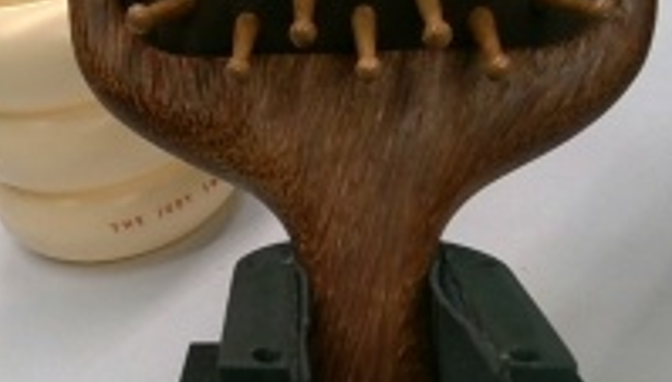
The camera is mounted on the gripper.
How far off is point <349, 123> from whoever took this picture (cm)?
Its depth is about 8.9 centimeters.
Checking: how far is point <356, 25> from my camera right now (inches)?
Depth: 3.4 inches.
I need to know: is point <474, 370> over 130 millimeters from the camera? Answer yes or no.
no
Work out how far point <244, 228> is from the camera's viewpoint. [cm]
Depth: 28.9 centimeters.
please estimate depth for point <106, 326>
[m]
It's 0.251 meters away.
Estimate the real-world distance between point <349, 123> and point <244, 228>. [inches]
I get 8.1 inches.
